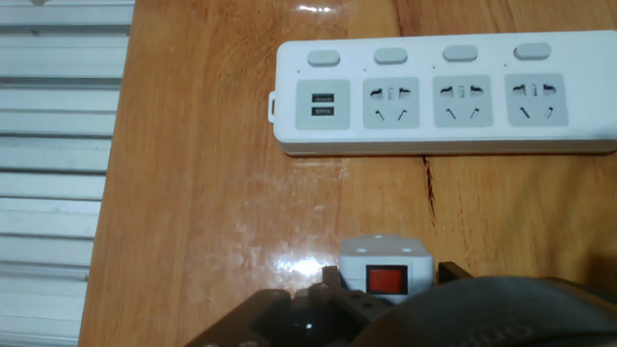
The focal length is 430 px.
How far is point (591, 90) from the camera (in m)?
0.255
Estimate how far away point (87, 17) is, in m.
0.342
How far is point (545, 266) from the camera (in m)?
0.263
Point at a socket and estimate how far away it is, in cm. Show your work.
Position in the image: (534, 90)
Endpoints: (506, 101), (565, 99)
Size in pixels = sqrt((565 - 506)^2 + (101 - 99)^2) = 59 px
True size ≈ 3.4 cm
Depth = focal length * true size / size in pixels = 430 * 3.4 / 59 = 24.8 cm
